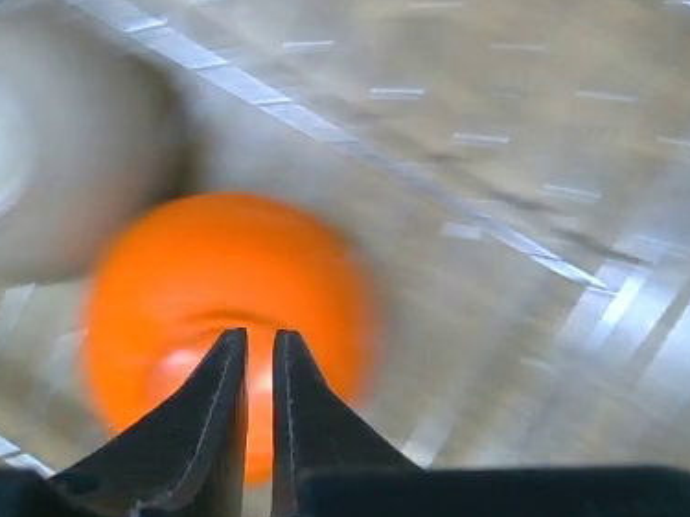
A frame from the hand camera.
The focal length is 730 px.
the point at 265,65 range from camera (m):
0.31
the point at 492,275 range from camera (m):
0.31
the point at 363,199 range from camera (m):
0.31
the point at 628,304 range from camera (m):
0.31
